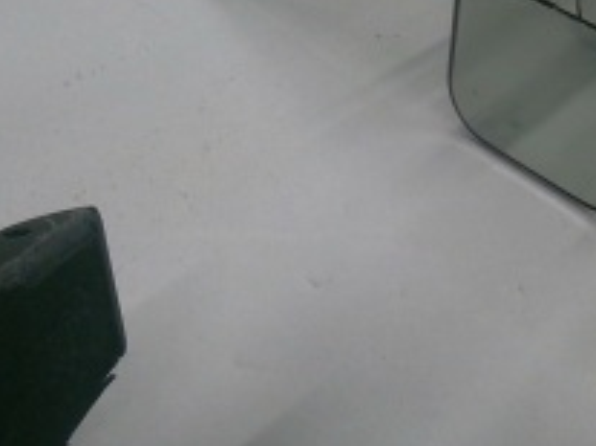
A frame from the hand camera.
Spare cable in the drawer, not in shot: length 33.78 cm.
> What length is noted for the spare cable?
The spare cable is noted as 33.78 cm long.
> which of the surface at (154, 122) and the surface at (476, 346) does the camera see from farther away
surface at (154, 122)
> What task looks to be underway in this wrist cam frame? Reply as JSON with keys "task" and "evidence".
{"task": "unclear", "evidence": "mostly bare pale surface, nothing being held or moved in view"}
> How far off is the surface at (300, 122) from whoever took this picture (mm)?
173
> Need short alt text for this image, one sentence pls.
A pale, lightly marked surface with a dark object at the lower left and a grey, round-cornered item with a dark edge at the upper right.
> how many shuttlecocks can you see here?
None in view
